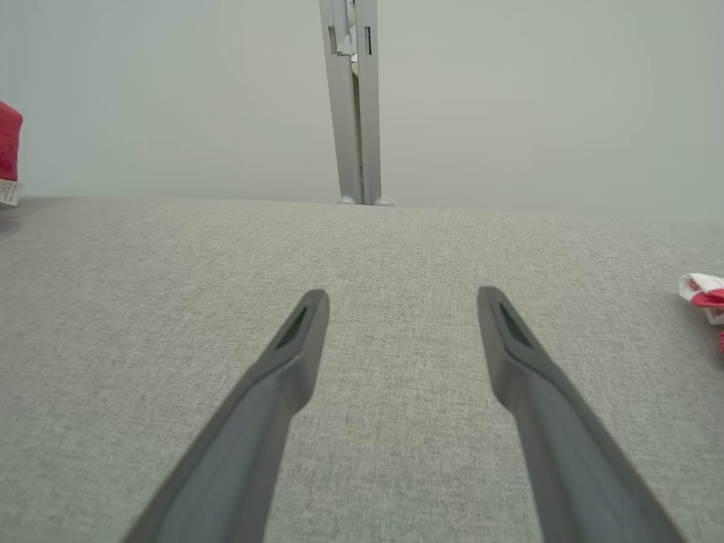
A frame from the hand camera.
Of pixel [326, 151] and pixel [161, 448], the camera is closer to pixel [161, 448].
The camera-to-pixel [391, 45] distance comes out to 0.528m.
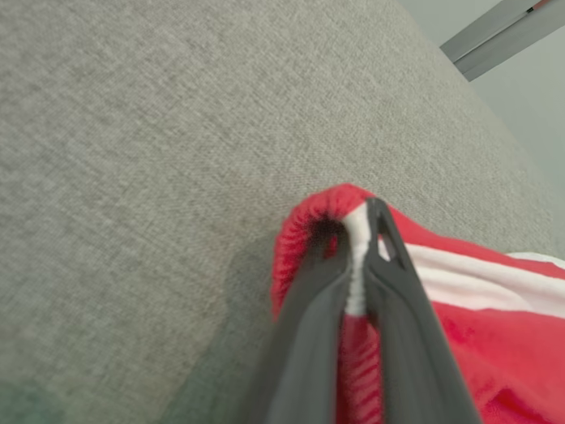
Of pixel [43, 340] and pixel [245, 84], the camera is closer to pixel [43, 340].
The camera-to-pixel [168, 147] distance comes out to 0.109m.
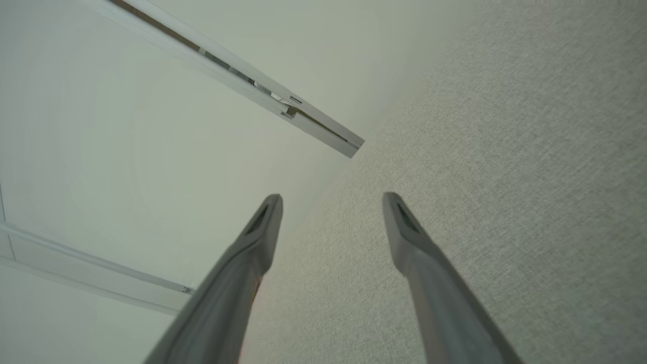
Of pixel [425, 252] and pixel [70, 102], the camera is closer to pixel [425, 252].
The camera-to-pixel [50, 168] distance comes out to 0.804m.
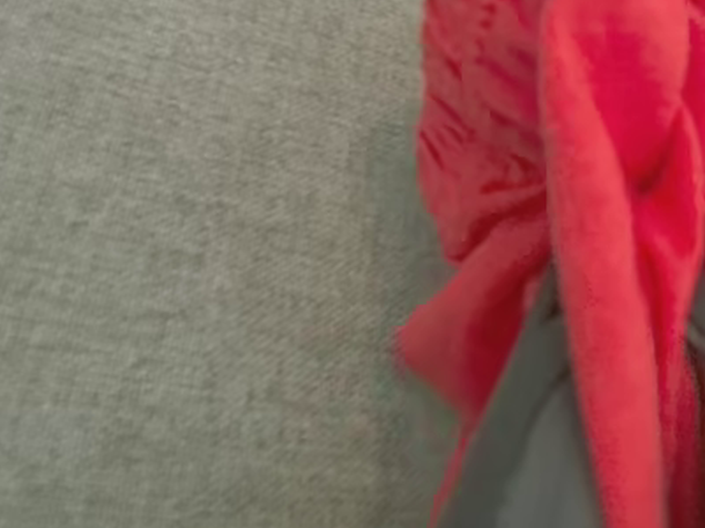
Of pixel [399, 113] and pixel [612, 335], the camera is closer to pixel [612, 335].
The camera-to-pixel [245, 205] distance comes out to 0.132m.
